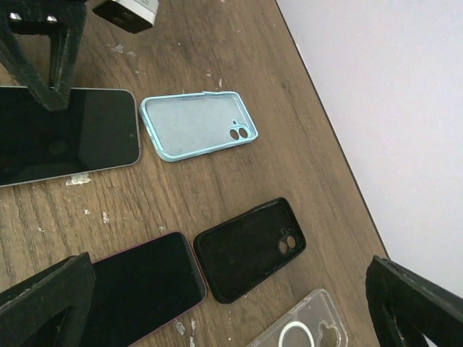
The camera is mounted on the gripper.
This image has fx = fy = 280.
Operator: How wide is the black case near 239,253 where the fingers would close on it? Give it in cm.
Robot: It's about 7.6 cm across.
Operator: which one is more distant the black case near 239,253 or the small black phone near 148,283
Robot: The black case is further.
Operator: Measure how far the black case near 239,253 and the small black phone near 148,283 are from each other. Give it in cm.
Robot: Around 10.6 cm, point to point.
